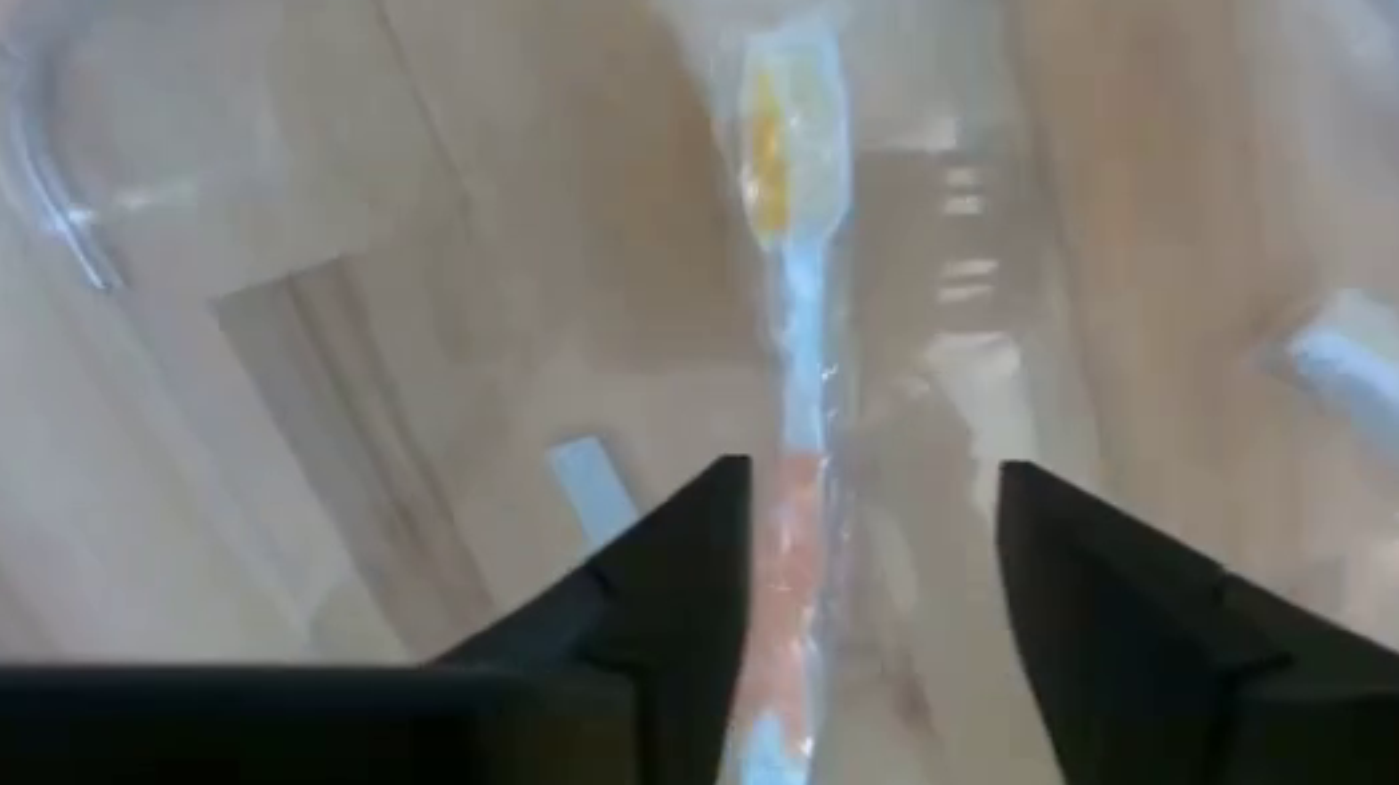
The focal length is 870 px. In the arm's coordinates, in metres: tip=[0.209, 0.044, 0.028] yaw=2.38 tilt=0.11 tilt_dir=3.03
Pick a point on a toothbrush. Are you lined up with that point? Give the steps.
Toothbrush: pixel (791, 102)
Spot straight below the gripper: (837, 386)
Error right in the picture ~ -0.008 m
Error up in the picture ~ 0.046 m
Picture right, in the arm's axes = (cos(yaw), sin(yaw)) = (cos(2.38), sin(2.38)) = (-0.724, 0.690)
Picture up, in the arm's axes = (-sin(yaw), cos(yaw)) = (-0.690, -0.724)
Move = error right * picture right + error up * picture up = -0.008 * (-0.724, 0.690) + 0.046 * (-0.690, -0.724) = (-0.026, -0.039) m
Goal = tip + move = (0.209, 0.044) + (-0.026, -0.039) = (0.183, 0.005) m
Distance to move = sqrt((-0.026)**2 + (-0.039)**2) = 0.047 m
Lined up (within 0.02 m)? 0.047 >= 0.02, so no
